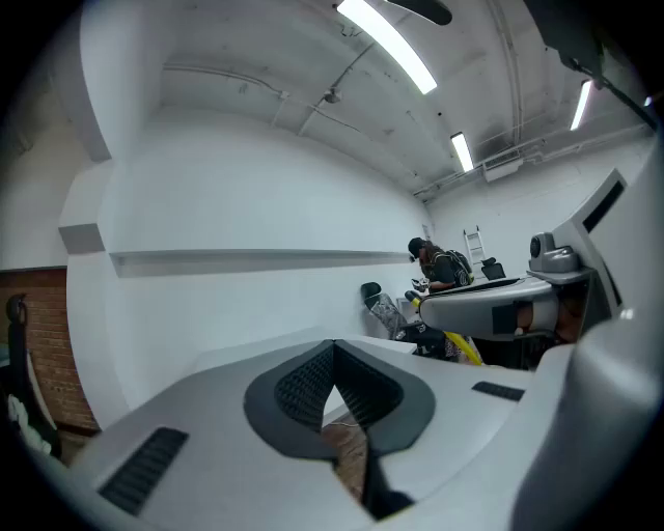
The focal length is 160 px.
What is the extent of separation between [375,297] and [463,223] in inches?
130.89

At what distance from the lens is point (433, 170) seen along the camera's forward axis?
2666 millimetres

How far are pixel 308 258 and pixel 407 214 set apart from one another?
2356mm

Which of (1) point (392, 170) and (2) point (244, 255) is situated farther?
(1) point (392, 170)

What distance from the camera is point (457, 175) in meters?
2.635

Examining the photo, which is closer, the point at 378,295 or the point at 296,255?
the point at 296,255

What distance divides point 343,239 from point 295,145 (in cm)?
119.7

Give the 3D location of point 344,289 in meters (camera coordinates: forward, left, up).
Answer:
(1.672, -0.133, -0.268)

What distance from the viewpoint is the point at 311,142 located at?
5.397 feet

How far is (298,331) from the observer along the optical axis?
1.274m

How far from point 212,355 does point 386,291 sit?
2.036 meters

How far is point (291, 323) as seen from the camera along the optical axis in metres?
1.263

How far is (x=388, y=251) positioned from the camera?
6.879 ft

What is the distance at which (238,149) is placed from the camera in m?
1.075

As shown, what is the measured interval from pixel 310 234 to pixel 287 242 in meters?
0.237

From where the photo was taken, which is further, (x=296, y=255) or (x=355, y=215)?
(x=355, y=215)

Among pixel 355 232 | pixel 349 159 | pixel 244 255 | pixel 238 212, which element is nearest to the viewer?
pixel 238 212

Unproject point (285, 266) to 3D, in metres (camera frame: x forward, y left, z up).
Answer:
(1.330, 0.407, -0.007)

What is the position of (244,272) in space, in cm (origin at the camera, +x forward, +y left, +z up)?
(111.4, 68.0, -5.5)

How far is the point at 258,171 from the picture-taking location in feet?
3.847

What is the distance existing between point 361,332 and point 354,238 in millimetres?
1085

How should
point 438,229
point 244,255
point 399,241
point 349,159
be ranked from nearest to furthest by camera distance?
1. point 244,255
2. point 349,159
3. point 399,241
4. point 438,229

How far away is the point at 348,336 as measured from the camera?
102.6 centimetres
